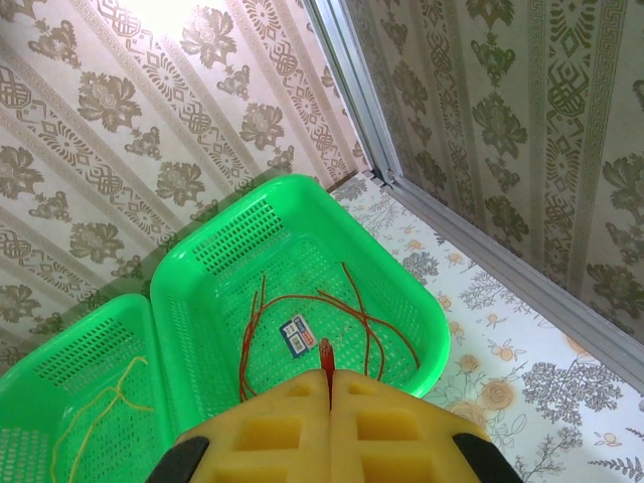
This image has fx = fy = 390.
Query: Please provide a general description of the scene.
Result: Two green plastic baskets rest on a surface with a floral pattern, one containing red strands and a small label-like item, and the other containing yellow strands. Patterned wallpaper with a metallic frame forms the background, and a yellow gripper extends into view from the bottom.
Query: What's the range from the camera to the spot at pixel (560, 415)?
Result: 34.7 cm.
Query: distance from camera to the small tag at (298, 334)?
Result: 49.8 cm.
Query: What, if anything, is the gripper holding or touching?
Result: The gripper appears to be holding a thin red strand between its yellow fingers.
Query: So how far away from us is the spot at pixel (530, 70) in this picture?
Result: 30.1 cm.
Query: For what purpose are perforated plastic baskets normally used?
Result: Holding, storing or draining items.
